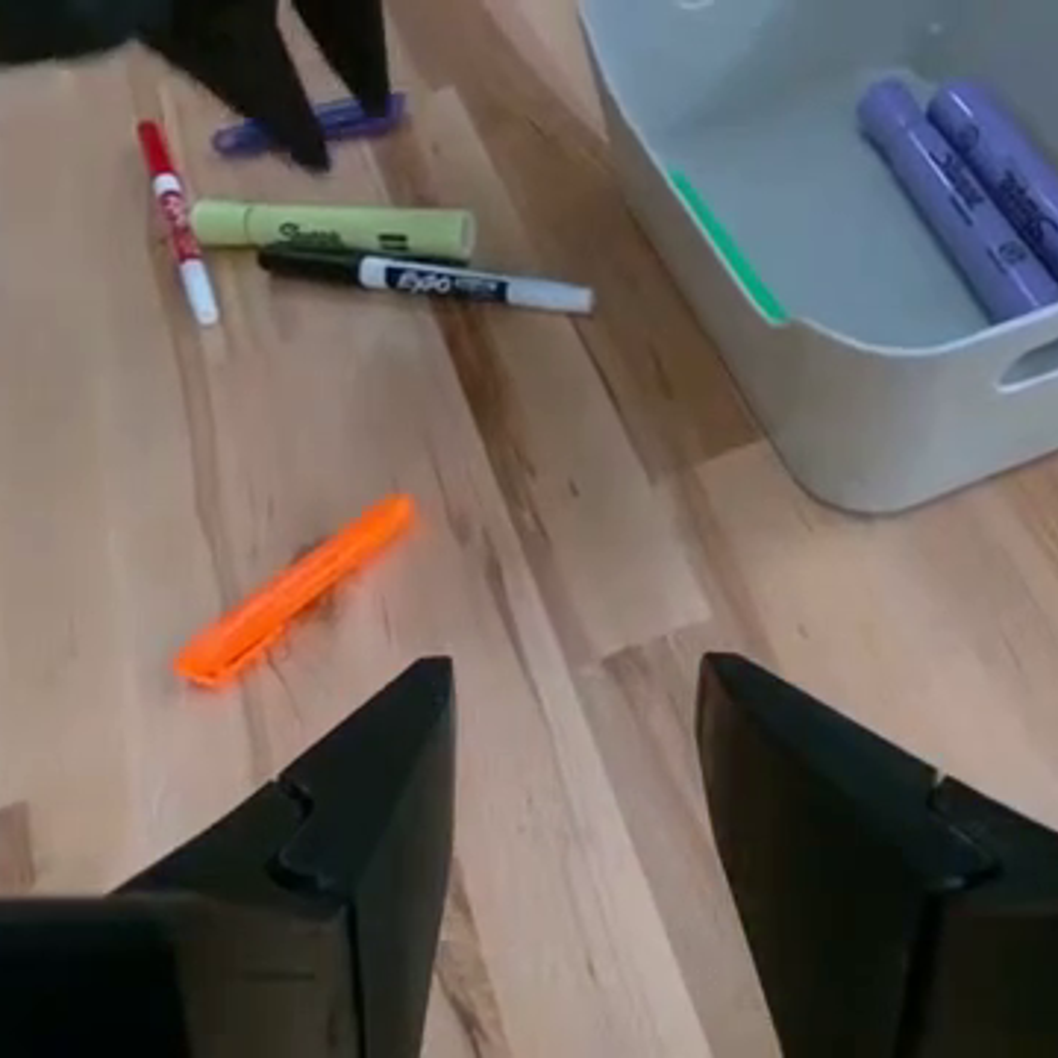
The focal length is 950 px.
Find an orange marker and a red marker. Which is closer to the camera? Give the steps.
Orange marker: pixel (248, 630), depth ≈ 28.6 cm
Red marker: pixel (168, 189), depth ≈ 40.4 cm
Compare the depths: 28.6 < 40.4
Closer to the camera: orange marker
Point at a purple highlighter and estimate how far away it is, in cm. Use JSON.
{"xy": [1003, 274], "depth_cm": 28.3}
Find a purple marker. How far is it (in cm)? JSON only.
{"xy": [1038, 201], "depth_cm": 29.2}
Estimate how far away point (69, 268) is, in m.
0.409
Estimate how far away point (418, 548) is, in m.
0.300
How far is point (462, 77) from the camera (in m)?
0.422
